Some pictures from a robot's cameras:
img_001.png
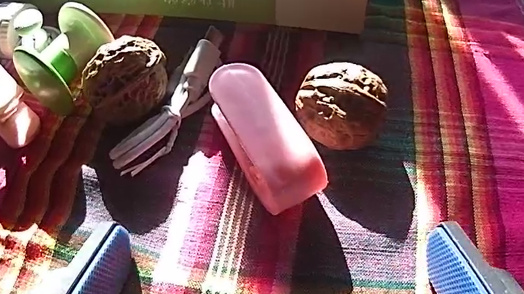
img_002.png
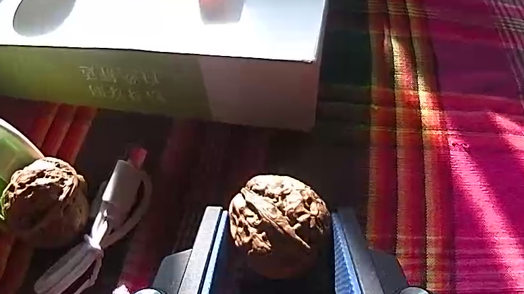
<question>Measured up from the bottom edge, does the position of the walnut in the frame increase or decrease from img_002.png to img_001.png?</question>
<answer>Increase.</answer>
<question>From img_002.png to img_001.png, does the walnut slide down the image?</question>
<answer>No.</answer>
